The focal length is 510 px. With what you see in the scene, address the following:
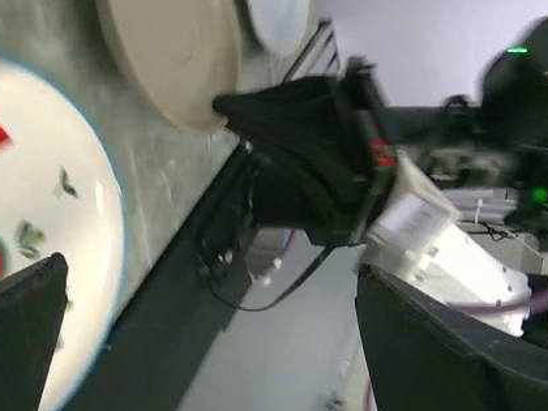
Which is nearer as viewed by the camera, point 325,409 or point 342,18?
point 342,18

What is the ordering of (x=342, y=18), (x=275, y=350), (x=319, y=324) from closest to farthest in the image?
(x=275, y=350) < (x=342, y=18) < (x=319, y=324)

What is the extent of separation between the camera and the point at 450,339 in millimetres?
91

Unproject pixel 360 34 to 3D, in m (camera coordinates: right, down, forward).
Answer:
(0.111, -0.221, 0.674)

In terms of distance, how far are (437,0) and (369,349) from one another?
0.58m

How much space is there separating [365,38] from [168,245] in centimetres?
41.7

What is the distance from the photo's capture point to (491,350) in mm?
87

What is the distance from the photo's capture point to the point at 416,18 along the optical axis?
2.089 feet

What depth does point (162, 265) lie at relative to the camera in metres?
0.40

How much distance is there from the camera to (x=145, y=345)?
0.38 m

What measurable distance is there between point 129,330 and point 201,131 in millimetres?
157

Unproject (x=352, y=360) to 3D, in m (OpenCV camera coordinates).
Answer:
(0.140, 0.280, 0.930)

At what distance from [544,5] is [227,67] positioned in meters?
0.41

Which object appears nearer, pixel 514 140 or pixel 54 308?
pixel 54 308

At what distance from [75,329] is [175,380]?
14.1cm

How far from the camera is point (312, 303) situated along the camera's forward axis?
715 mm

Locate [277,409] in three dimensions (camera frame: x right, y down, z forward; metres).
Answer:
(0.003, 0.253, 0.632)

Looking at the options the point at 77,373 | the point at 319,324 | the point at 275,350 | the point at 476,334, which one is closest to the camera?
the point at 476,334

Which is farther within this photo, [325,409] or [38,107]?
[325,409]

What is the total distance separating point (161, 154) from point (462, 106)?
0.21 m

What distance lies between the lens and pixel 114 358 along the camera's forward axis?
352mm

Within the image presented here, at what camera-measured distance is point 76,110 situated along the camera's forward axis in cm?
27.7

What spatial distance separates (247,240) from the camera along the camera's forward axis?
510 millimetres
